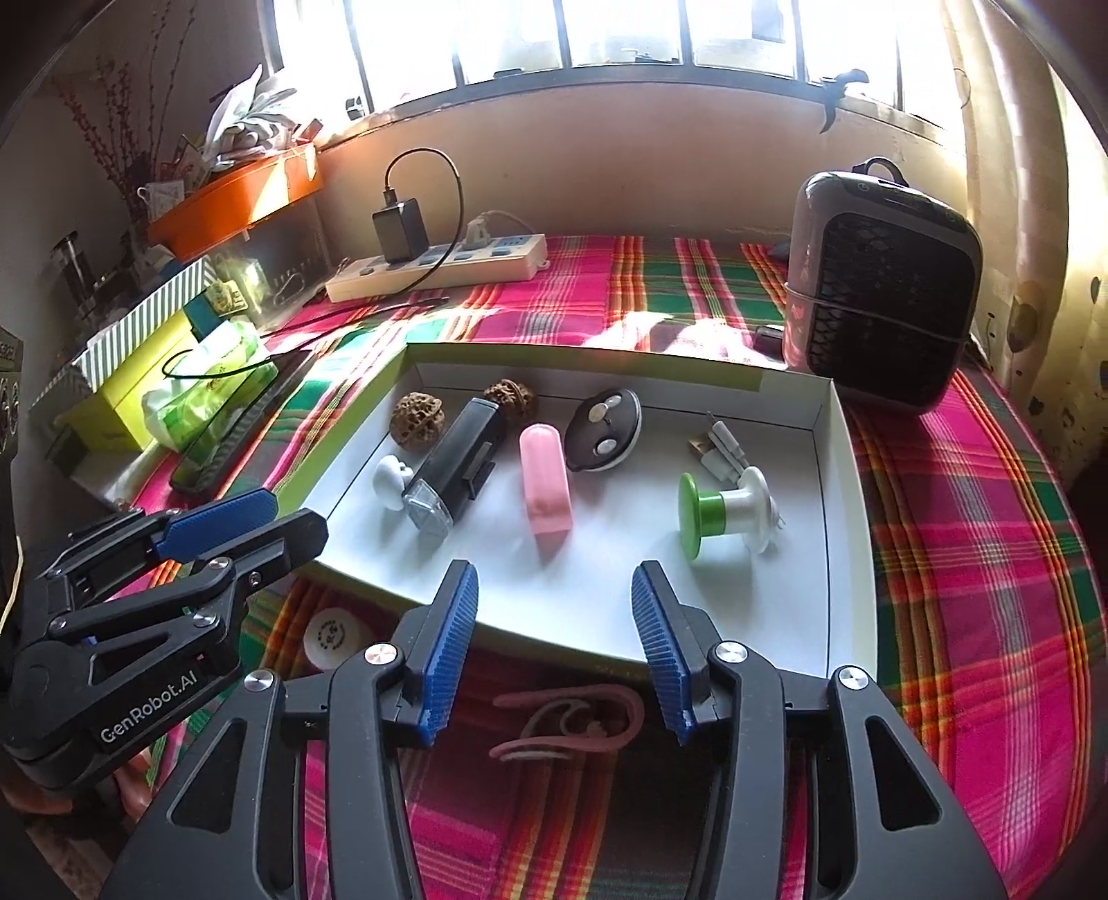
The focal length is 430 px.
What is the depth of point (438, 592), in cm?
10.1
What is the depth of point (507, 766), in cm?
11.7
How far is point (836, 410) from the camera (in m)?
0.160
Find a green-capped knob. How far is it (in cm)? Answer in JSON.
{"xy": [714, 513], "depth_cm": 14.7}
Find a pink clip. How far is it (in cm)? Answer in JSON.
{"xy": [546, 485], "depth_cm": 16.8}
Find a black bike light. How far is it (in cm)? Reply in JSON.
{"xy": [454, 468], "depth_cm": 18.0}
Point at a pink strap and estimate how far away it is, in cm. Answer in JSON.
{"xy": [568, 721], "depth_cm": 11.5}
